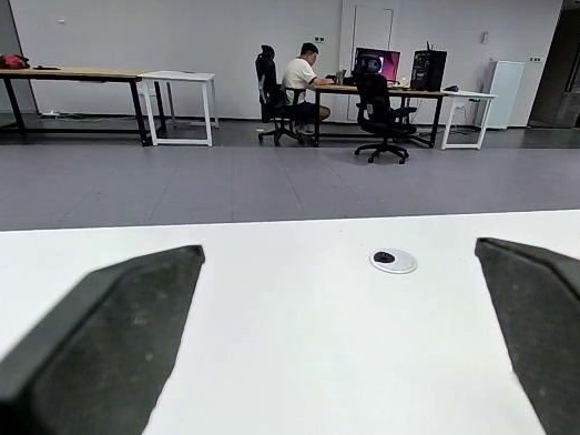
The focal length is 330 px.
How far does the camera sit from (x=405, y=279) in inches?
14.56

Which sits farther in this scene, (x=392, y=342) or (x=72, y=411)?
(x=392, y=342)

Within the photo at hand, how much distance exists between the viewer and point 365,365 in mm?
259

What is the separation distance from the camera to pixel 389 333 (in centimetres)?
29.2

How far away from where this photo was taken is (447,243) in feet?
1.472

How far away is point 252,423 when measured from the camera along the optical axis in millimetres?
216

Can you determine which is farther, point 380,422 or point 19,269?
point 19,269

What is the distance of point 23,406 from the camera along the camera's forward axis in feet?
0.148

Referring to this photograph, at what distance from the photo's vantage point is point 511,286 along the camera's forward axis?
0.245 feet

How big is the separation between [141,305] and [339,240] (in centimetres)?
38.9

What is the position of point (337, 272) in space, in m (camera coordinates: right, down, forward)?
(0.055, 0.063, 0.378)

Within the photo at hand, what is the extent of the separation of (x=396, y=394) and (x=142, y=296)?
0.227 metres

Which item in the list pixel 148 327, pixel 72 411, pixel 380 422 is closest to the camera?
pixel 72 411

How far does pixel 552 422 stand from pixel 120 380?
0.275ft

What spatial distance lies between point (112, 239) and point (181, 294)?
396 mm

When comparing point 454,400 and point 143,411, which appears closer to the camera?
point 143,411

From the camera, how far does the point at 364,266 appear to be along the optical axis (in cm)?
39.0

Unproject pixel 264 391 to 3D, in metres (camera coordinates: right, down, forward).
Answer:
(-0.018, 0.126, 0.238)

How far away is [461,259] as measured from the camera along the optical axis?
1.350ft

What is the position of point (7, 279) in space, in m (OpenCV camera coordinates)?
(-0.278, 0.062, 0.358)

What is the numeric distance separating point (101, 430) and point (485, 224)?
0.572 metres

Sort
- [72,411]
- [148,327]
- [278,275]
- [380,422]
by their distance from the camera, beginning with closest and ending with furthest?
[72,411]
[148,327]
[380,422]
[278,275]

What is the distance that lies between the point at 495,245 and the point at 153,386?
0.089m
